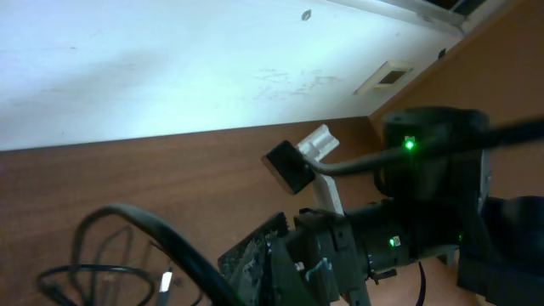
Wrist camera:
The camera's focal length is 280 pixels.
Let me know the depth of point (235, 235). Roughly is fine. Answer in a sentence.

Its depth is about 56 centimetres.

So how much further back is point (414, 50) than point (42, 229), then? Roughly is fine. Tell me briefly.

Just about 28 centimetres.

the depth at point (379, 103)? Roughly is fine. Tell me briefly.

94 centimetres from the camera.

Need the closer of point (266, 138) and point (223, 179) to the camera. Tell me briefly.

Point (223, 179).

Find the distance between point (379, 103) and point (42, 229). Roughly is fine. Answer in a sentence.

It comes to 93 centimetres.

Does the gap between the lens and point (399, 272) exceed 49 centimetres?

yes

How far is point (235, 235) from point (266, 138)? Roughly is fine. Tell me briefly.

Best guess: 27 centimetres.

